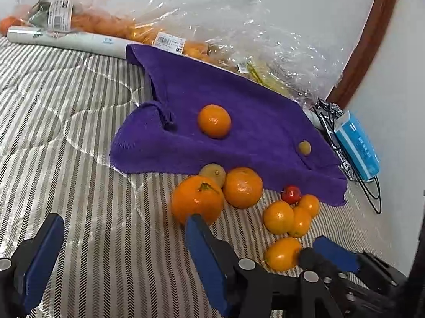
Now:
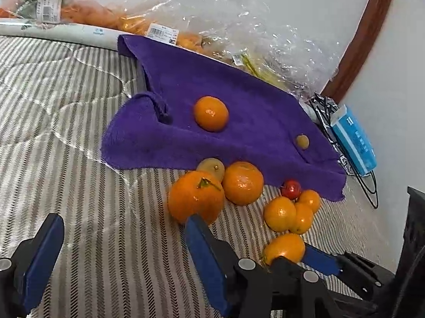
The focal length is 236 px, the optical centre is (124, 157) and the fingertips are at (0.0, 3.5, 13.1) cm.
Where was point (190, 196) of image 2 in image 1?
[191, 199]
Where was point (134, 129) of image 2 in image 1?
[140, 137]
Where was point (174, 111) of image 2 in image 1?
[180, 119]
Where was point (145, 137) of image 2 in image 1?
[150, 144]
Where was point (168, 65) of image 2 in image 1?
[175, 74]
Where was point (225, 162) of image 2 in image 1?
[226, 168]
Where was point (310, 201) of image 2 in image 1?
[309, 206]
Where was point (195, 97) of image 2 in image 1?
[200, 106]
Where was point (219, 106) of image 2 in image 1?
[222, 114]
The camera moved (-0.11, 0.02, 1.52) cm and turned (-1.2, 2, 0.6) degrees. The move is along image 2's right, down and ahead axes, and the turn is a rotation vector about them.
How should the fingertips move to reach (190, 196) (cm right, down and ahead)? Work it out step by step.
In image 1: (191, 199)
Lens distortion: small
With the camera's turn undone = (191, 199) rotated by (1.2, -2, -0.6) degrees = (182, 193)
Parallax in x = 182 - 190 = -8 px, too small to triangulate
Estimated depth ≈ 15.5 cm
Right of the camera ≈ 4.5 cm
Down from the camera ≈ 2.7 cm
From the fingertips = (right, down, depth) - fingertips = (4.5, 2.7, 15.5) - (0.0, 3.5, 13.1) = (4.5, -0.8, 2.4) cm
Between the fingers? no
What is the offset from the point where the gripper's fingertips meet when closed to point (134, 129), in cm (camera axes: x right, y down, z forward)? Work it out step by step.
In image 1: (140, 137)
Lens distortion: small
With the camera's turn undone = (140, 137) rotated by (1.2, -2, -0.6) degrees = (132, 132)
Parallax in y = 132 - 129 = 3 px, too small to triangulate
Estimated depth ≈ 18.6 cm
Right of the camera = (x - centre x) * depth / focal length = (134 - 124) * 18.6 / 236 = 0.8 cm
Down from the camera = (y - centre y) * depth / focal length = (129 - 157) * 18.6 / 236 = -2.2 cm
From the fingertips = (right, down, depth) - fingertips = (0.8, -2.2, 18.6) - (0.0, 3.5, 13.1) = (0.8, -5.7, 5.5) cm
Between the fingers? no
